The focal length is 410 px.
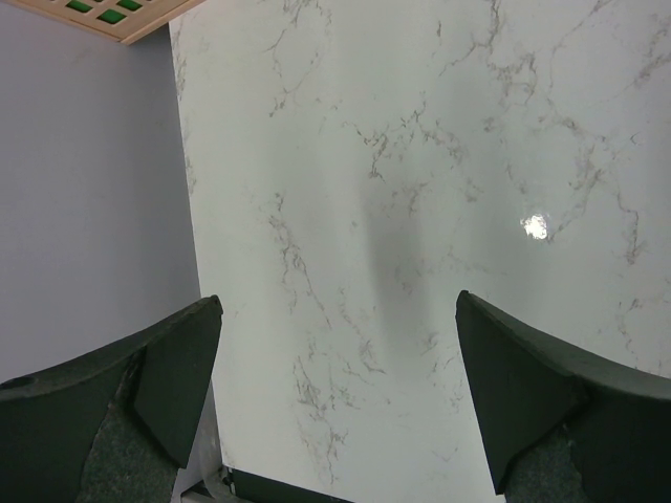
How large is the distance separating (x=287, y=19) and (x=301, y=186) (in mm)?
103

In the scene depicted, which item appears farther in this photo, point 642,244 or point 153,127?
point 153,127

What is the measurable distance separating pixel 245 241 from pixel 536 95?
19.4 centimetres

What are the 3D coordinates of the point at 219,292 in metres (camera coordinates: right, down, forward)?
(-0.090, 0.029, 0.304)

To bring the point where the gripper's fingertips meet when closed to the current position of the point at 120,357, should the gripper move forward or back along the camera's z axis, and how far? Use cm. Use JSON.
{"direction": "back", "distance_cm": 6.1}

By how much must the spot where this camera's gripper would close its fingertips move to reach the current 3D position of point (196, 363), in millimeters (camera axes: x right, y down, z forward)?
(-42, 14, -26)

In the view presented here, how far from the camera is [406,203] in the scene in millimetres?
218

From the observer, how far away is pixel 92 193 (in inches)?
12.25

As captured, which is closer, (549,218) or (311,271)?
(549,218)

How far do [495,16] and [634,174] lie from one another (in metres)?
0.093

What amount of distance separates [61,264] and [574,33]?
0.335 metres

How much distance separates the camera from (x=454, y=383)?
211 mm

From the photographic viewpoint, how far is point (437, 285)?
212 millimetres

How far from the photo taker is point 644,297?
0.540ft

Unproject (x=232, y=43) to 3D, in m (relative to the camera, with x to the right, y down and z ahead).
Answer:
(-0.074, -0.143, 0.277)

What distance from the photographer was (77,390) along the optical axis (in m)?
0.069

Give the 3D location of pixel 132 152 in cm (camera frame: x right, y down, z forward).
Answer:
(-17.4, -8.4, 34.0)

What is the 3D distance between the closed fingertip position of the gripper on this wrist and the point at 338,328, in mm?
102

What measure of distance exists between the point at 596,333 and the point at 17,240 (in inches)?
13.37

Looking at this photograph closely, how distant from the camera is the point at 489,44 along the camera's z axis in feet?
0.620

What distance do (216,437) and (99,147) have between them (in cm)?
25.5

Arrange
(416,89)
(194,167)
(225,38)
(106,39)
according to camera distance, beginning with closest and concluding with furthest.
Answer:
(416,89), (225,38), (194,167), (106,39)

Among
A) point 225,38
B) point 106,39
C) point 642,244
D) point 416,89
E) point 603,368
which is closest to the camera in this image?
point 603,368

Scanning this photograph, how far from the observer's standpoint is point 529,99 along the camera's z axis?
18.1 centimetres

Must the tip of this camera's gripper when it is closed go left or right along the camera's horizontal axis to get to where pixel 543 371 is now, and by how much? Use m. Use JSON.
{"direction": "right", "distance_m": 0.044}

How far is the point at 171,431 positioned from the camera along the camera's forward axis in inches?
4.15

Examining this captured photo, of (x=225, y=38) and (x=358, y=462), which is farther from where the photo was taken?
(x=225, y=38)
